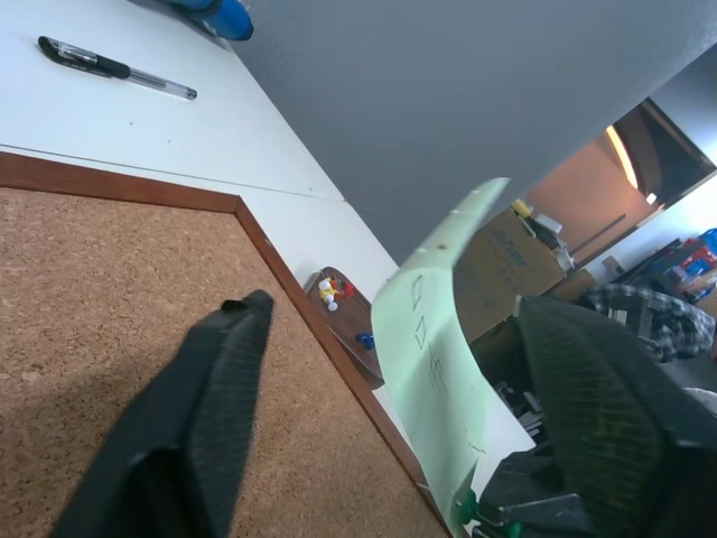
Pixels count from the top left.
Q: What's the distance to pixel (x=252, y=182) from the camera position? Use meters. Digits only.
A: 0.393
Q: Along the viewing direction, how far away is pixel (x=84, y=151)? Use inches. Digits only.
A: 9.2
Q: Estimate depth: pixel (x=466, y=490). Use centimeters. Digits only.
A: 13.8
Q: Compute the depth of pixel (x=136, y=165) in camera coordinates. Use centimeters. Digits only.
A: 26.4
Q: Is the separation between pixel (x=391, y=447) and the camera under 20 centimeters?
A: No
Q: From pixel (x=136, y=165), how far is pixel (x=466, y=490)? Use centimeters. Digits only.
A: 24.9
